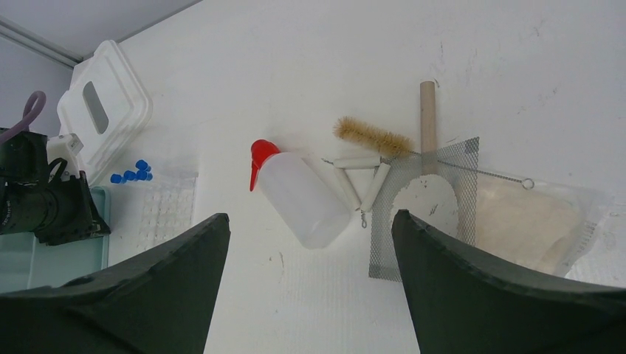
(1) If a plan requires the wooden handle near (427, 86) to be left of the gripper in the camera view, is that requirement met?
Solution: no
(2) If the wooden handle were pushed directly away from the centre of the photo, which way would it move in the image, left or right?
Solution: right
